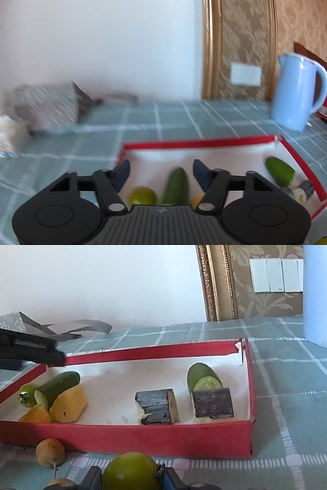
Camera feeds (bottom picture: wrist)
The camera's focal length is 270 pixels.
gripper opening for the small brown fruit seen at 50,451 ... 28 millimetres.
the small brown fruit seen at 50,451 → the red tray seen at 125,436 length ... 70 millimetres.
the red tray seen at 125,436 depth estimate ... 215 millimetres.
